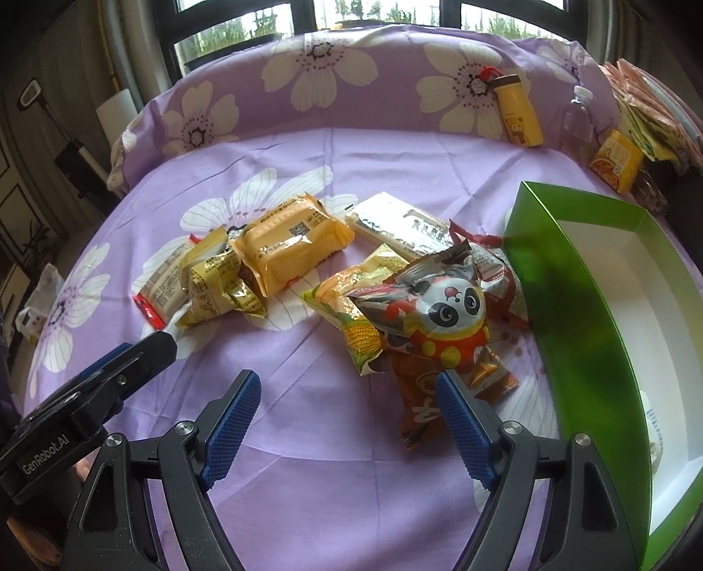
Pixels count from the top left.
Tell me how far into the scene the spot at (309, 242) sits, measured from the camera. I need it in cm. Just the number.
20.4
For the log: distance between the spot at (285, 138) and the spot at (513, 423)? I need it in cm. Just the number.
48.4
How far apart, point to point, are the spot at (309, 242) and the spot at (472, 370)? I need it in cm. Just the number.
14.6
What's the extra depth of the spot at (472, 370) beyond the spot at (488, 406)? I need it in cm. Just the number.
4.0
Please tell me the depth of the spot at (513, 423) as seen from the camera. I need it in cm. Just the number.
7.1
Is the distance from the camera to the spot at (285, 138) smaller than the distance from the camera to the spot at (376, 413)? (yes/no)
no
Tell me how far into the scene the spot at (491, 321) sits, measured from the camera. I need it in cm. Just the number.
16.0
